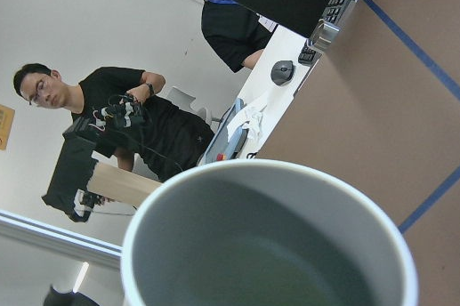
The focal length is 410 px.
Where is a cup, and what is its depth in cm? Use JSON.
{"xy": [241, 244], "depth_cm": 16.2}
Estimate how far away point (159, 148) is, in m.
2.00
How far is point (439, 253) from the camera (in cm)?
35.4
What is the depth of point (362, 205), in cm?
13.3
